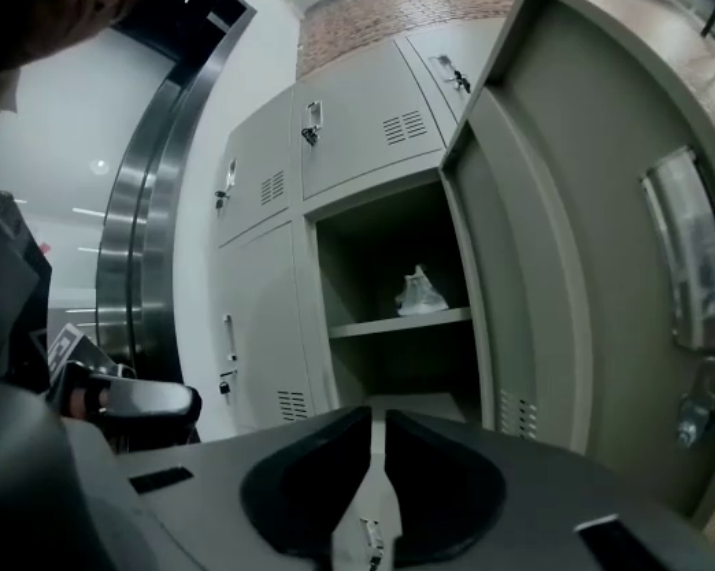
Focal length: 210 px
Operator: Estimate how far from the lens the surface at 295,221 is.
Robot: 382 mm.
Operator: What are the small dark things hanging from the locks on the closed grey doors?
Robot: They look like keys hanging from the locks.
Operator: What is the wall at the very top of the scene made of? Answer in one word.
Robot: Brick
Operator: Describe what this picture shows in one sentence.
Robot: A wide-angle view from a gripper facing a bank of grey metal lockers, one of which is open with a crumpled, pale, see-through item on its shelf.
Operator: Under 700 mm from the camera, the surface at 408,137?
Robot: Yes.
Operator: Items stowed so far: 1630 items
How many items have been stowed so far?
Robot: So far, 1630 items have been stowed.
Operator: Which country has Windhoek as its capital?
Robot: Namibia
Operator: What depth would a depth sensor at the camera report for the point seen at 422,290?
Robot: 353 mm.
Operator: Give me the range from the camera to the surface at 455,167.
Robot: 250 mm.
